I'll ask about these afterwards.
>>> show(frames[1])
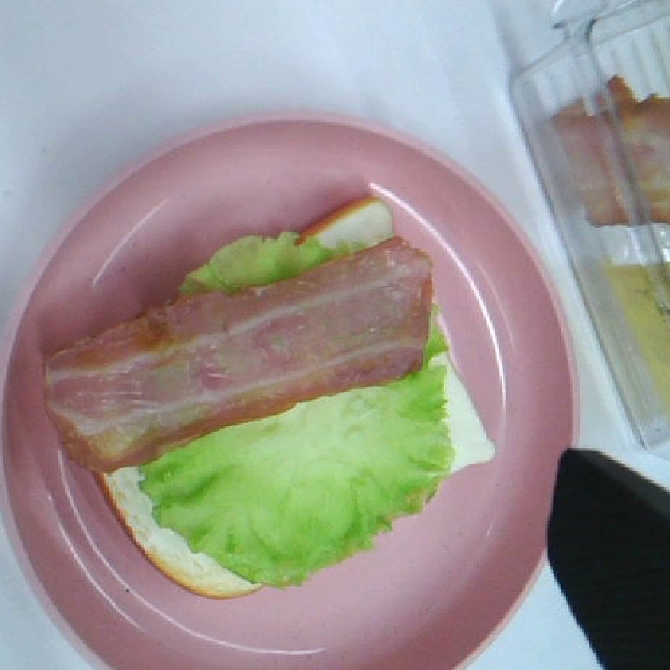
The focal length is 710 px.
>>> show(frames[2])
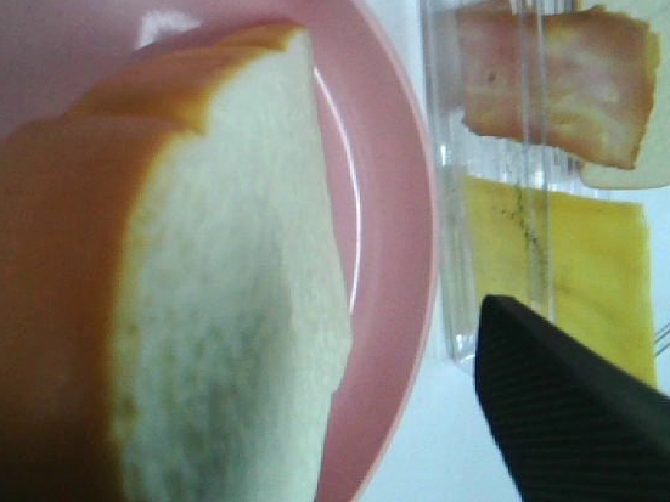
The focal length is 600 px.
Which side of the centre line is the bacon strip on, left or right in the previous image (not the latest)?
Left.
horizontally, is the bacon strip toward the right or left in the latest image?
Right.
